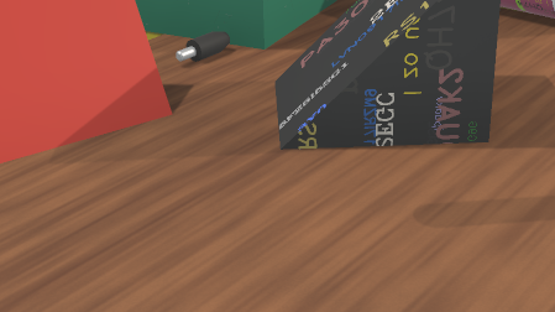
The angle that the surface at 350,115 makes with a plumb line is 0 degrees.
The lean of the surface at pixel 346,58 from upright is 45 degrees.
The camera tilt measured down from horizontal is 27 degrees.
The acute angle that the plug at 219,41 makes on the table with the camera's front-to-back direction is 42 degrees.
